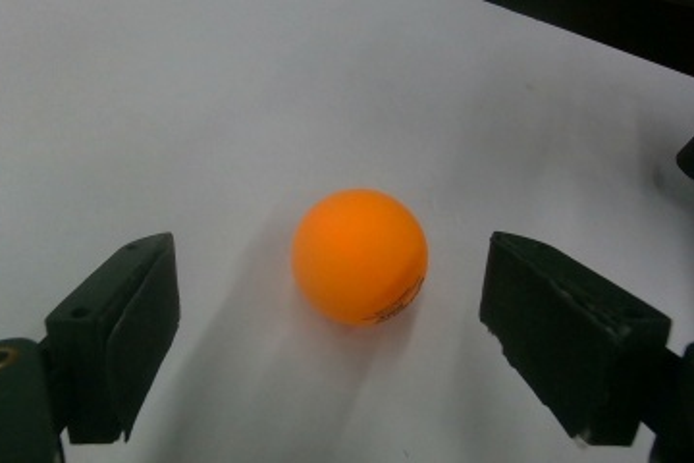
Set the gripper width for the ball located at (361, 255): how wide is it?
~38 millimetres.
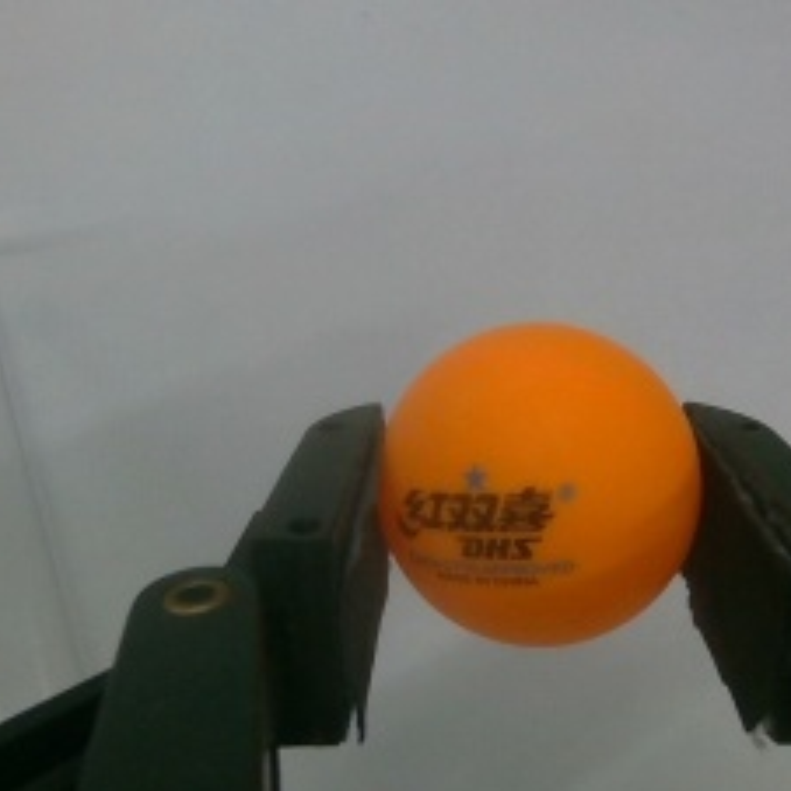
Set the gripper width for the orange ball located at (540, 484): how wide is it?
~34 millimetres.
